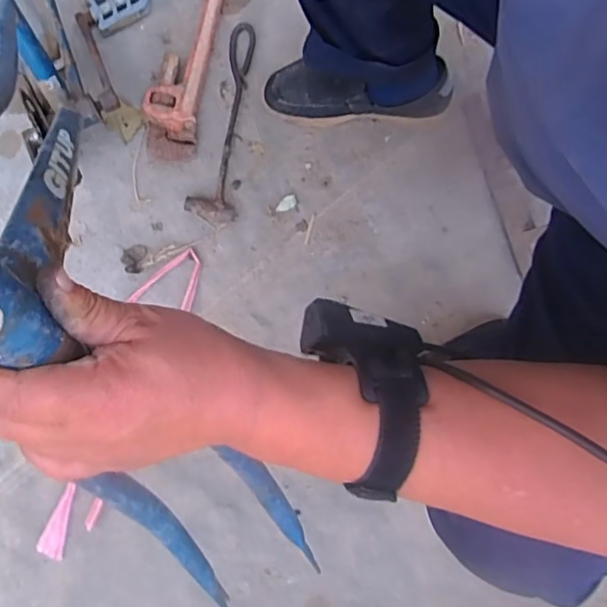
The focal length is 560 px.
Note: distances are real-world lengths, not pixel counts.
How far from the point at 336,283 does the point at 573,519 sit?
54.4 centimetres

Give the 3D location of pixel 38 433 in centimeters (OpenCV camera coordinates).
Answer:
(-12.5, 6.0, 25.0)

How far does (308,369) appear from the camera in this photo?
30.0 cm

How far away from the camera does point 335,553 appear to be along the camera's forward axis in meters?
0.825

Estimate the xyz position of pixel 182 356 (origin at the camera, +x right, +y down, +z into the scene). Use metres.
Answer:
(-0.061, 0.025, 0.267)

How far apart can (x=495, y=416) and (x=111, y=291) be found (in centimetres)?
60.7

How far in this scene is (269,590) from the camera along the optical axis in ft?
2.611

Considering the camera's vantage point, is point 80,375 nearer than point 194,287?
Yes

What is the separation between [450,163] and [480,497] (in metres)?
0.635

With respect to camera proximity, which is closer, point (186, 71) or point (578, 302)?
point (578, 302)

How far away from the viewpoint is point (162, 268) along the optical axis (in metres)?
0.793

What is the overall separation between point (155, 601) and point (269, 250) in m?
0.512

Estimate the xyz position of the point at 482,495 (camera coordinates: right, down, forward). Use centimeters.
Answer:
(8.7, 9.6, 30.4)

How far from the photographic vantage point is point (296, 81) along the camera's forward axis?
2.530 feet

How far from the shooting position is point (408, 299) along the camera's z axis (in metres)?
0.835

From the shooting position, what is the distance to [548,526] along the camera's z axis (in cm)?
30.5

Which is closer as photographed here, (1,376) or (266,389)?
(1,376)

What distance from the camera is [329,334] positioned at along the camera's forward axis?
1.104ft

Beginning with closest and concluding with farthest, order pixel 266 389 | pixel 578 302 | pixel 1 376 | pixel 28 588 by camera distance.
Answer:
pixel 1 376 → pixel 266 389 → pixel 578 302 → pixel 28 588

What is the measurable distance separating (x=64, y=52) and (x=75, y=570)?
0.715m

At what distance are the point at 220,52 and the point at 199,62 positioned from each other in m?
0.035

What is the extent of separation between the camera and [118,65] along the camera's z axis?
812 mm

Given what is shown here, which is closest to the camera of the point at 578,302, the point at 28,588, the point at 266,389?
the point at 266,389
